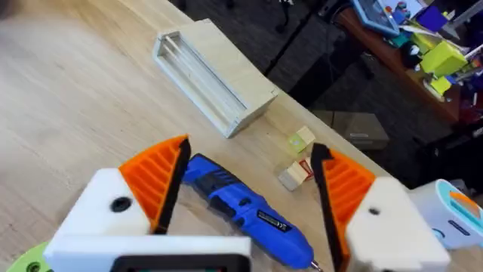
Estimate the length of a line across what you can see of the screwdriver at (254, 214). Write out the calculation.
Actual size: about 4.9 cm
Edges: (241, 232), (266, 201)
Size in the image = sqrt((266 - 241)^2 + (232 - 201)^2) = 40 px
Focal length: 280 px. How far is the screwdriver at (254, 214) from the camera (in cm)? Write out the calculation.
Distance from the camera = focal length * actual size / size in the image = 280 * 4.9 / 40 = 34.3 cm
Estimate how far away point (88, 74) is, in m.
0.384
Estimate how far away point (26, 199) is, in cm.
28.0
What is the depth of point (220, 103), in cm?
43.9
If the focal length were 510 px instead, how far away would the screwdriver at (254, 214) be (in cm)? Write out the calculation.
Distance from the camera = focal length * actual size / size in the image = 510 * 4.9 / 40 = 62.5 cm
